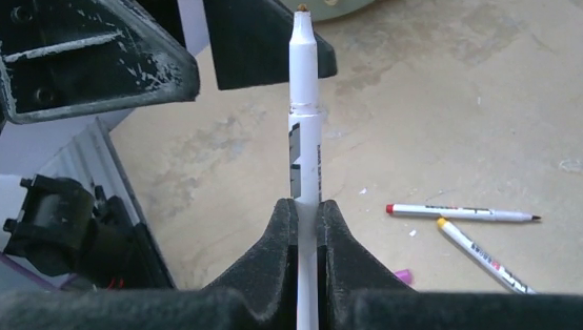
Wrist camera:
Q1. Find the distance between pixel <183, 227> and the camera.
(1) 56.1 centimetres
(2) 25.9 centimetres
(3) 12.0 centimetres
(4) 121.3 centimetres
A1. (1) 56.1 centimetres

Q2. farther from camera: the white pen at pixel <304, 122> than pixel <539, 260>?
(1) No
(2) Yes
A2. (1) No

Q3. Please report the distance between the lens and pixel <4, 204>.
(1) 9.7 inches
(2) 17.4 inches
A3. (2) 17.4 inches

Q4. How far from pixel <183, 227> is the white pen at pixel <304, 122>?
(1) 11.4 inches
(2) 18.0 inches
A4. (2) 18.0 inches

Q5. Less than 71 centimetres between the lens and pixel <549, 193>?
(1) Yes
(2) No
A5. (1) Yes

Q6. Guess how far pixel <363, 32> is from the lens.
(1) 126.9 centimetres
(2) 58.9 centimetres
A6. (2) 58.9 centimetres

